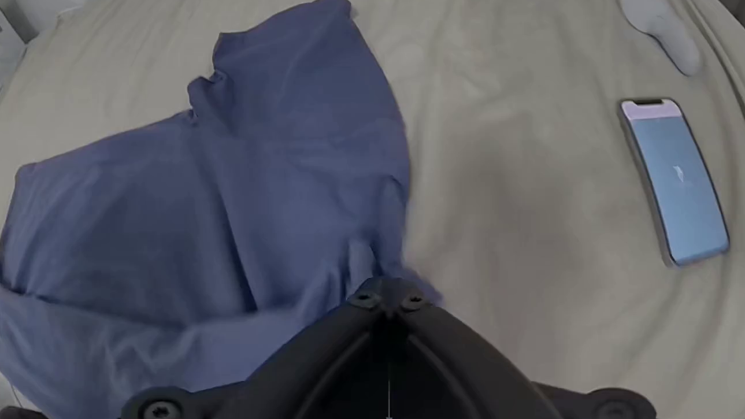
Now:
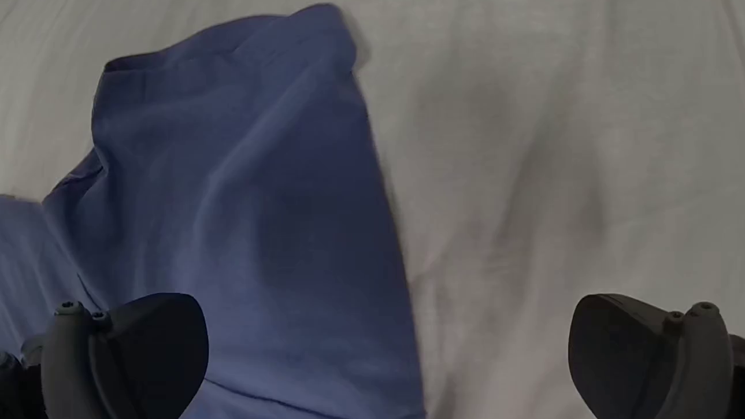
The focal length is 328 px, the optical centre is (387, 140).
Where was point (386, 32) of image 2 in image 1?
[364, 3]
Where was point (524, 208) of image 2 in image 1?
[435, 46]
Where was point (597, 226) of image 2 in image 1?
[475, 46]
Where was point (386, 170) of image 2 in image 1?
[371, 45]
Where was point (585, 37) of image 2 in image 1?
out of view
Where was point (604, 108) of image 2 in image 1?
[473, 8]
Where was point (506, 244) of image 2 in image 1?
[428, 58]
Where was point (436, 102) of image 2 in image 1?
[389, 21]
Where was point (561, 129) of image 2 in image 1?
[450, 18]
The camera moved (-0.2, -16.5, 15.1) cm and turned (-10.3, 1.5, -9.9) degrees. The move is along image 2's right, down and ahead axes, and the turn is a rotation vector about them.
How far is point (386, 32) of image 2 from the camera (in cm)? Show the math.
Match in image 1: (364, 3)
Lens distortion: too large to triangulate
Depth by eye ≈ 17.5 cm
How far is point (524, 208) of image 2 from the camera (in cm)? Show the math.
Match in image 1: (435, 46)
Lens distortion: too large to triangulate
Depth by eye ≈ 13.4 cm
